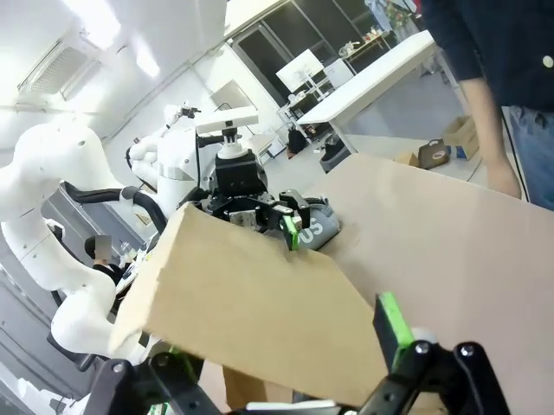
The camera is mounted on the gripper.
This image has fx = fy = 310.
> Please estimate how far pixel (320,209) lies from pixel (283,170). [m]
Just about 3.86 m.
> how much further back is pixel (283,170) compared to pixel (99,326)
[m]
by 3.83 m
> Pixel (66,371) is how far from the camera in m?
About 2.63 m from the camera.
